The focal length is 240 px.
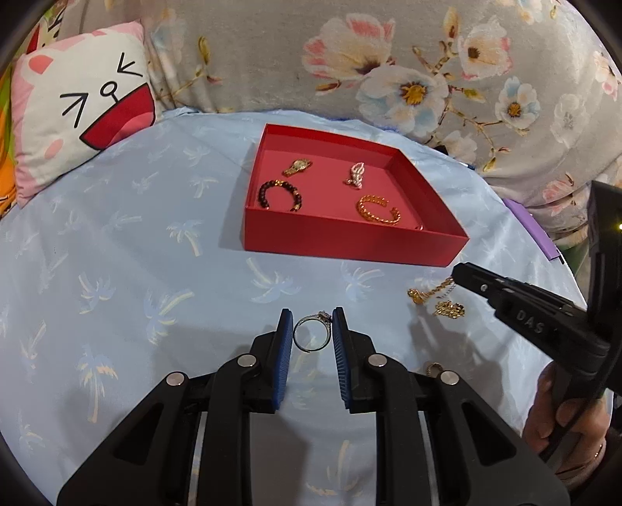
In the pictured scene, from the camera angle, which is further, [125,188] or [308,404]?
[125,188]

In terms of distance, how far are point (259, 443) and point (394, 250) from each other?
20.5 centimetres

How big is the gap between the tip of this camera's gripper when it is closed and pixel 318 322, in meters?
0.054

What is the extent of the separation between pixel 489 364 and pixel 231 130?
0.516 metres

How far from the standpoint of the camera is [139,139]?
31.9cm

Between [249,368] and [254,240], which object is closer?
[249,368]

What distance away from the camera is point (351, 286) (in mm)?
213

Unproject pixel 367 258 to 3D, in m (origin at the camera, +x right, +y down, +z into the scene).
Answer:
(0.057, 0.006, 0.236)

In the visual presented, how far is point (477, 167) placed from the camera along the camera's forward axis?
558 mm

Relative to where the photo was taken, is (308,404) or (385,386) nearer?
(385,386)

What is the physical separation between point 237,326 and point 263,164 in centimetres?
25.1

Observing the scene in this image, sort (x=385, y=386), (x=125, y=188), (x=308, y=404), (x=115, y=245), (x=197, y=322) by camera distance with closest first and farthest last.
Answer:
(x=385, y=386)
(x=308, y=404)
(x=197, y=322)
(x=115, y=245)
(x=125, y=188)

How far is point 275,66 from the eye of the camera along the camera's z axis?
15.38 inches

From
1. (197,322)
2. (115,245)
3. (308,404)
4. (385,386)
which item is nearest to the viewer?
(385,386)

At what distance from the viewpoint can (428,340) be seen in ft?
0.609

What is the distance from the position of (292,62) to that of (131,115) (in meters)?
0.344

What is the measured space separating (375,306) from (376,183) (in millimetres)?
237

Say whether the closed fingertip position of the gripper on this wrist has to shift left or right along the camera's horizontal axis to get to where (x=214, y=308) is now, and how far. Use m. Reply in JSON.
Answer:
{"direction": "left", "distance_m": 0.073}

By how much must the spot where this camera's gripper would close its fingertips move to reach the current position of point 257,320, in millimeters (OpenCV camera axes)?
(-40, 16, 40)

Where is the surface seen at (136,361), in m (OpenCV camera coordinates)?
(-0.121, 0.075, 0.121)

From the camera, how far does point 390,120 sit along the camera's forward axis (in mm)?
497

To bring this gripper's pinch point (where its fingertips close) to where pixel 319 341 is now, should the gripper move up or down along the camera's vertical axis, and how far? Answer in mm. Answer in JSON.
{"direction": "down", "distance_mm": 31}

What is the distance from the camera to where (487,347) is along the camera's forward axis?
0.188m

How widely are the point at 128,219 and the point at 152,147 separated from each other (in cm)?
19.2

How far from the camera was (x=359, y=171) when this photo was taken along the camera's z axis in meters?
0.358

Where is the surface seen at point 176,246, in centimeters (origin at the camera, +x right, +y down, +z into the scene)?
(-12.7, -0.6, 19.9)

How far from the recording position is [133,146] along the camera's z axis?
12.15 inches
